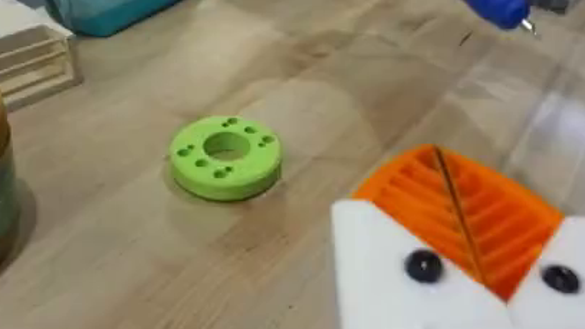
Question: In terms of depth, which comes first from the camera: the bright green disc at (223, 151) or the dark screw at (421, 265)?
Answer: the dark screw

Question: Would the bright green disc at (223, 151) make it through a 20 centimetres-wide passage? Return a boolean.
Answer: true

